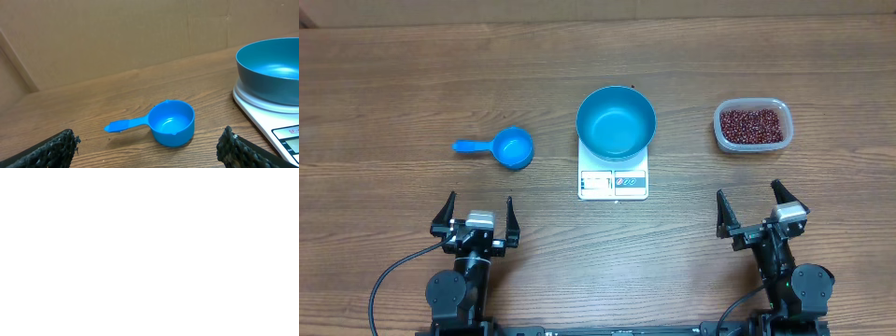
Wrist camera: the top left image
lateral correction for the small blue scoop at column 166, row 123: right
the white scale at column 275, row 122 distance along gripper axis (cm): 12.4
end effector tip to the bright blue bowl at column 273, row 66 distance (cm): 36.9
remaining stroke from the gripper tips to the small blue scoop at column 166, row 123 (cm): 18.0
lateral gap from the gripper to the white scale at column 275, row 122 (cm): right 20.7
